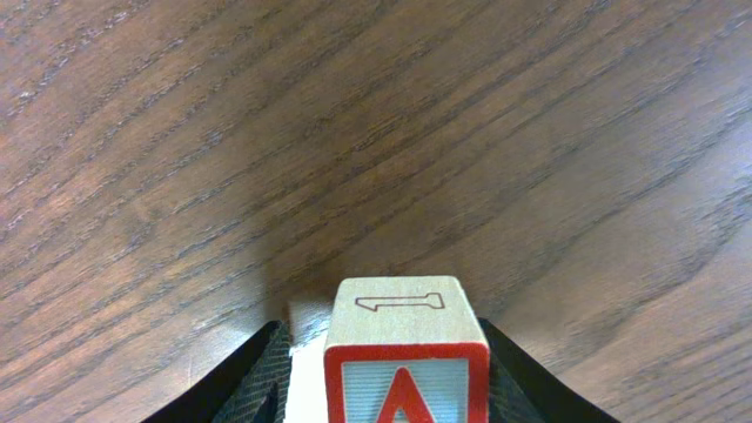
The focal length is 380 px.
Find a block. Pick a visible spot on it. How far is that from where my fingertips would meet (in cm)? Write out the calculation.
Where the fingertips would meet: pixel (371, 349), depth ≈ 9.5 cm
Block: pixel (405, 350), depth ≈ 6.7 cm
Ahead = object depth − fingertip depth = 6.7 − 9.5 = -2.8 cm
Right of the fingertips ≈ 0.6 cm
Down from the fingertips ≈ -1.0 cm
Distance = √(ahead² + right² + down²) = √((-2.8)² + 0.6² + (-1.0)²) = 3.0 cm
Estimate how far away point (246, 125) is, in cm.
8.8
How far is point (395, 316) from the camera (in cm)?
7.5
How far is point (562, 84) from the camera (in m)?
0.084
